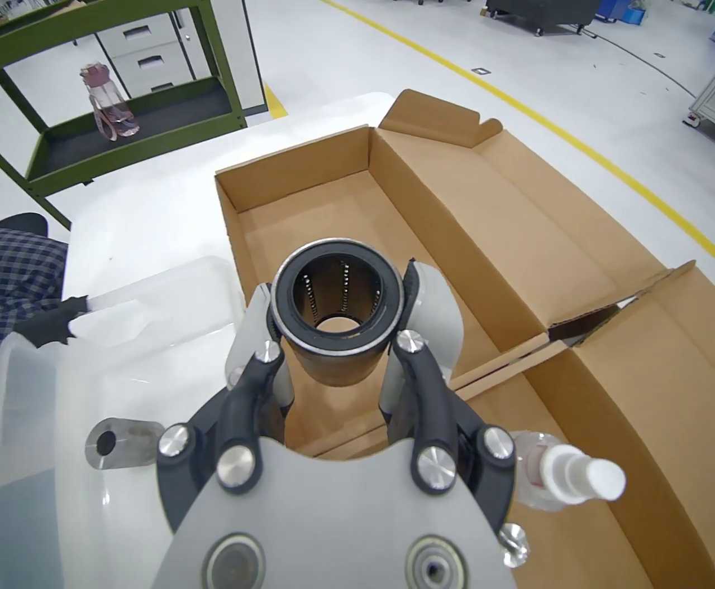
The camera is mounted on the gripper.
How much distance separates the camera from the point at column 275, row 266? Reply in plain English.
Estimated at 32.8cm.
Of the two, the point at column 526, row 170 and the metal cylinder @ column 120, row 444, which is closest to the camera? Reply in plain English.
Looks like the metal cylinder @ column 120, row 444.
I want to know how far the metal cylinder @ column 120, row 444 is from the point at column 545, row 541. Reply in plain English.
My estimate is 33.8cm.
